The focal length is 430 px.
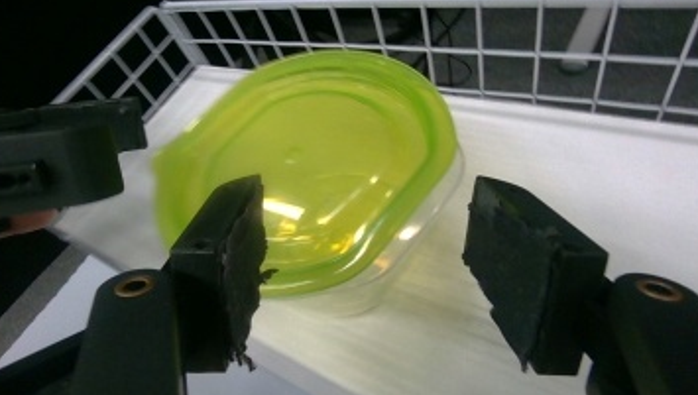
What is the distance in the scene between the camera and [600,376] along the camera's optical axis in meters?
0.07

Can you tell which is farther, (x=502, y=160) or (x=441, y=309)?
(x=502, y=160)

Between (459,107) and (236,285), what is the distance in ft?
0.57

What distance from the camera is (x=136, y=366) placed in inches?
2.06

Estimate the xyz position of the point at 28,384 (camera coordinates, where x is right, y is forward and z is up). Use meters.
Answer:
(-0.047, 0.059, -0.027)

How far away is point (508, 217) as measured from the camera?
86 millimetres

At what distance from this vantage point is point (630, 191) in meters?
0.18

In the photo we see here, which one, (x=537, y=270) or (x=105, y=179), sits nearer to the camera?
(x=537, y=270)

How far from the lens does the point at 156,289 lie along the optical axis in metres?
0.07

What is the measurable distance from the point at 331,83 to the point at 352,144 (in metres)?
0.03

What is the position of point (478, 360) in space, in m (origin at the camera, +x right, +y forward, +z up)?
(0.046, 0.157, -0.059)

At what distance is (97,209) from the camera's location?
0.25 m

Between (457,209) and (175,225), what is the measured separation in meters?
0.12

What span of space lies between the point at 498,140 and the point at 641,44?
137.7cm

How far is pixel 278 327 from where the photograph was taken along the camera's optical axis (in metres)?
0.18

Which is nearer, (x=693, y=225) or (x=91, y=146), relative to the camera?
(x=91, y=146)

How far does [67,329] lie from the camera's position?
457 millimetres

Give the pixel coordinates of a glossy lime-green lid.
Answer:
(321, 152)
